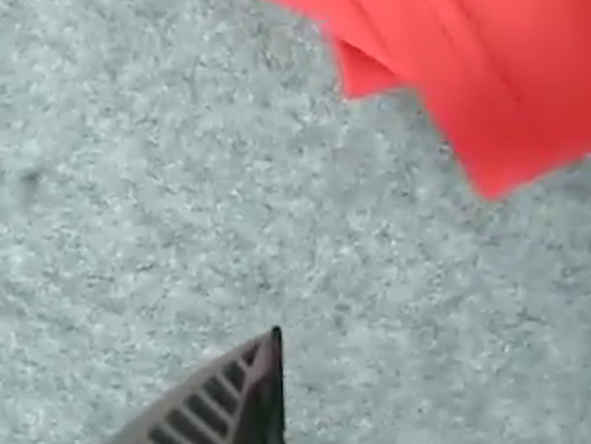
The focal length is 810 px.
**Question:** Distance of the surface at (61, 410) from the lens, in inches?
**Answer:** The range from the camera to the surface at (61, 410) is 8.9 in.

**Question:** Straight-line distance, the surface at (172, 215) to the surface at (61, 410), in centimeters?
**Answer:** The surface at (172, 215) and the surface at (61, 410) are 6.7 cm apart.

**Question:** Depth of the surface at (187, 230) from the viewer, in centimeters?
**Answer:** Seen from the camera, the surface at (187, 230) lies at a depth of 20.5 cm.

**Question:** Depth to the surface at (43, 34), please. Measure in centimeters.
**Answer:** The surface at (43, 34) appears at a camera distance of 18.7 cm.

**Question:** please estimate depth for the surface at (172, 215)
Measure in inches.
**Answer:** Relative to the camera, the surface at (172, 215) sits at a depth of 8.0 in.

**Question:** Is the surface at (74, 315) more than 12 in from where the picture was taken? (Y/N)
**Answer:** N

